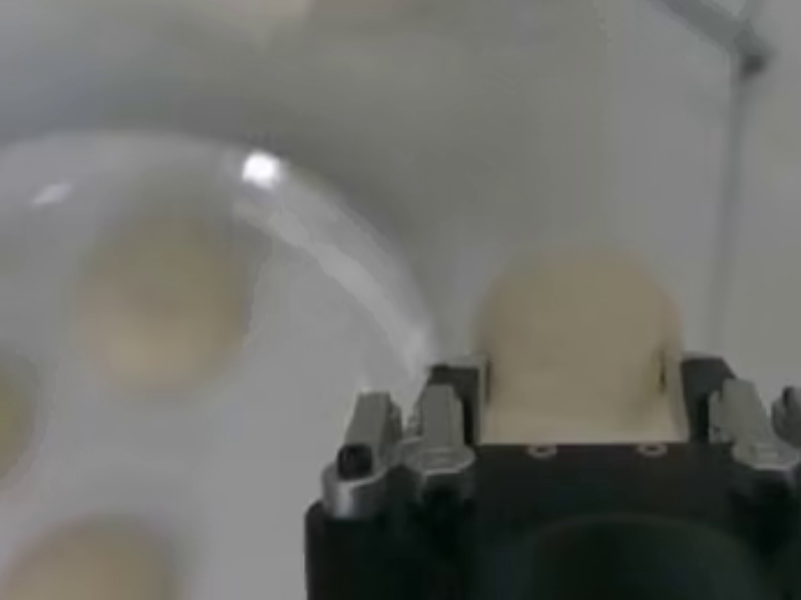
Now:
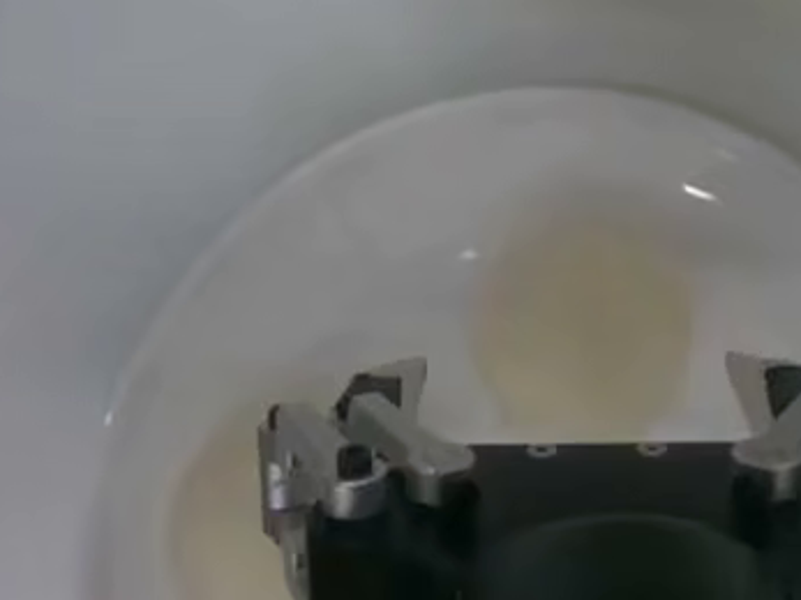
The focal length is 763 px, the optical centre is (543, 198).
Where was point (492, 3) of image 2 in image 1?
[114, 32]
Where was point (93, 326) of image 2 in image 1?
out of view
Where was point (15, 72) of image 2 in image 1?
out of view
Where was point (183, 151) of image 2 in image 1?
out of view
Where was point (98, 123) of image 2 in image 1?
out of view
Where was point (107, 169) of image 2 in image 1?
out of view
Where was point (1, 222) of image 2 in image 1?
out of view
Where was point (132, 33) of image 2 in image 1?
out of view
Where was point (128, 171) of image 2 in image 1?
out of view
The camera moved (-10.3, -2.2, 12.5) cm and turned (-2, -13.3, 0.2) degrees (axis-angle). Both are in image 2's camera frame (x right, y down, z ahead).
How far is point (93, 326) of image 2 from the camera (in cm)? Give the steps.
In image 1: out of view, so can't triangulate
Estimated depth: about 26.3 cm
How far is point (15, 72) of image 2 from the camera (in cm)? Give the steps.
In image 1: out of view, so can't triangulate
Estimated depth: about 26.1 cm
